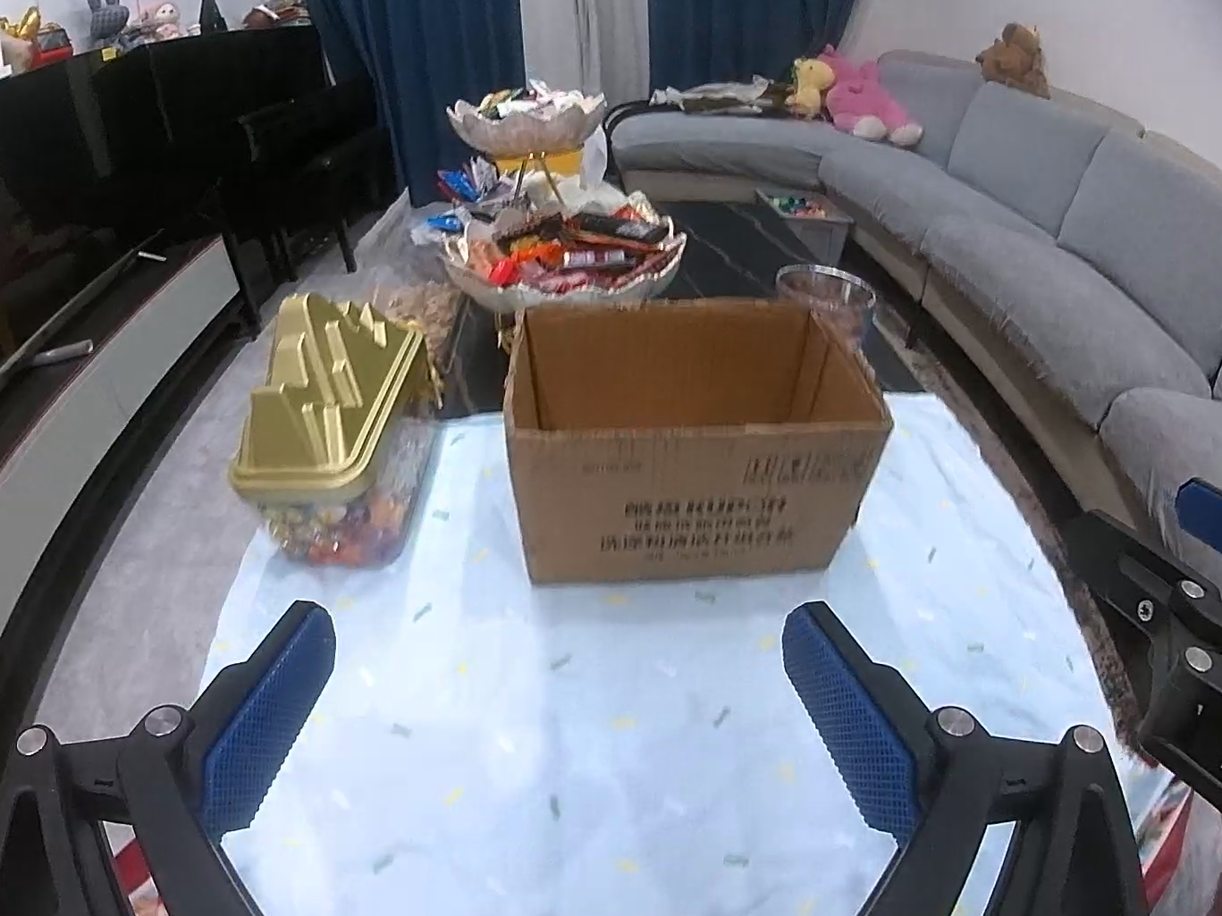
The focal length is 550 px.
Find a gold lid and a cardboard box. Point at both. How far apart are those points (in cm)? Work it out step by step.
Gold lid: at (327, 402), depth ~ 37.1 cm
Cardboard box: at (695, 438), depth ~ 28.7 cm
Offset across the image ~ 24.0 cm
Depth offset = 37.1 - 28.7 = 8.4 cm
Total distance = sqrt(offset across the image**2 + depth offset**2) = sqrt(24.0**2 + 8.4**2) = 25.4 cm
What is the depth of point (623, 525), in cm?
34.0
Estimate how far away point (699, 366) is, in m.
0.42
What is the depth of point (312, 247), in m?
2.08
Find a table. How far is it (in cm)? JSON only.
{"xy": [565, 782], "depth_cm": 28.6}
